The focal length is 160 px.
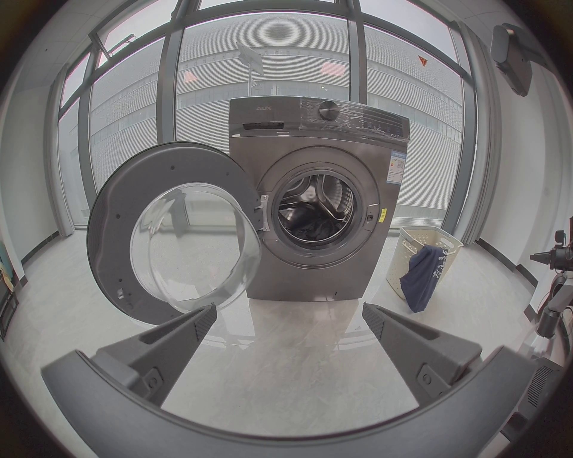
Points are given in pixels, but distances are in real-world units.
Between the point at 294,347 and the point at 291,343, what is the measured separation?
0.075 feet

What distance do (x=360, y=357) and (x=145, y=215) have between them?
31.54 inches

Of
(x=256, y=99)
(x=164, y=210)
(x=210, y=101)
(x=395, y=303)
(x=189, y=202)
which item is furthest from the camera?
(x=210, y=101)

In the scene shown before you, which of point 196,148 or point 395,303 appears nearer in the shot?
point 196,148

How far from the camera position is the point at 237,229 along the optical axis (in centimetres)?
36.6

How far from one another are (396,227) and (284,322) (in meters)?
1.494

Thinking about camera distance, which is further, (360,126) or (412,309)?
(412,309)

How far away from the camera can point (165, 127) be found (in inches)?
34.54

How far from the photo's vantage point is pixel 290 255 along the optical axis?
1.969ft

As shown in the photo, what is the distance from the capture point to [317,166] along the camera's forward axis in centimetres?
45.9

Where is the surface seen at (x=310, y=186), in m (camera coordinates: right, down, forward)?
(0.117, -0.208, 0.754)

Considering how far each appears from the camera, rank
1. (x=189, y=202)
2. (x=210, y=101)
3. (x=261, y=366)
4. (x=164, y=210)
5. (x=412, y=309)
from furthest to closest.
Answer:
(x=210, y=101), (x=412, y=309), (x=261, y=366), (x=189, y=202), (x=164, y=210)

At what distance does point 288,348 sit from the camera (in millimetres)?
517

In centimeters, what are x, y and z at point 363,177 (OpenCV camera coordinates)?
(25.3, -16.7, 46.6)

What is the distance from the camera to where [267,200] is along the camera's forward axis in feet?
1.668

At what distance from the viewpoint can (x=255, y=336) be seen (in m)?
0.557

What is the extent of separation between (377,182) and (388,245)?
1.029m

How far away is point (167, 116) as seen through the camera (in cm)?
85.9

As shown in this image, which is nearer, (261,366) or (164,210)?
(164,210)

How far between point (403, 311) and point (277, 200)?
0.837 m

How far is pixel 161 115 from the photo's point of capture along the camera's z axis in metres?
0.804

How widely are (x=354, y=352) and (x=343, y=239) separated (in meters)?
0.468

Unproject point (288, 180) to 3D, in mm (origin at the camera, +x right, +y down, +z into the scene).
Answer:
(5, -151, 474)
